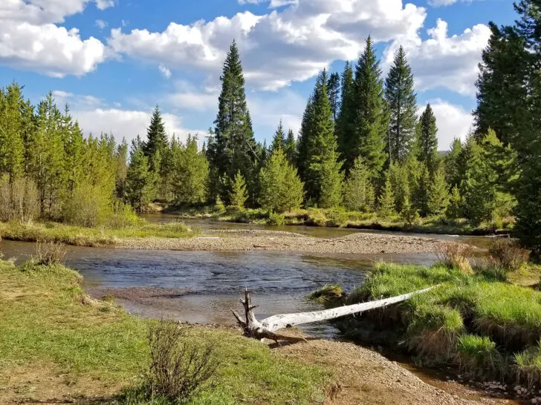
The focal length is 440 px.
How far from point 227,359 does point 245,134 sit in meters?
64.8

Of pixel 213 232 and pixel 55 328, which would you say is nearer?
pixel 55 328

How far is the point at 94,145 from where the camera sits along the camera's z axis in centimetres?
4772

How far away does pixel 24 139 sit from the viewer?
3788cm

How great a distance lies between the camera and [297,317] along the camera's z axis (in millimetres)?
10211

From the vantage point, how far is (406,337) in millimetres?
10664

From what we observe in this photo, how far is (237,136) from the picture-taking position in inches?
2785

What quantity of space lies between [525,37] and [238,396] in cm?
2432

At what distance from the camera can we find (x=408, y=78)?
71.9 m

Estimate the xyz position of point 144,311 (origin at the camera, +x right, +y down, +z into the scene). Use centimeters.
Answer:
(-366, 316, 1283)

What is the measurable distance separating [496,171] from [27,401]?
2578cm

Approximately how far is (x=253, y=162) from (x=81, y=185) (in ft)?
124

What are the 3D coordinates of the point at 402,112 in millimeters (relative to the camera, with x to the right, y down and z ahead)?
(21332, -14602, 71438)

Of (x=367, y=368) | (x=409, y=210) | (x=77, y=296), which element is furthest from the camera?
(x=409, y=210)

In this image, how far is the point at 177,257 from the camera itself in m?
24.8

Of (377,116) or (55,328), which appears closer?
(55,328)

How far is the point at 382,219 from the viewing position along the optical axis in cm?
4931

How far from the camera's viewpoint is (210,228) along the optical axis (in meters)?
43.0

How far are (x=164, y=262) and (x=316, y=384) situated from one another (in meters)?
17.0

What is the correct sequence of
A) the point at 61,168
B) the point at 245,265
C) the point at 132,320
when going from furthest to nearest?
the point at 61,168 > the point at 245,265 > the point at 132,320

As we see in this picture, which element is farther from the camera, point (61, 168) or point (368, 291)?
point (61, 168)

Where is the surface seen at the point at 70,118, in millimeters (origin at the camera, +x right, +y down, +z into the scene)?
(-18107, -7626, 39938)

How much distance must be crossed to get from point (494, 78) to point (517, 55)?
914 cm
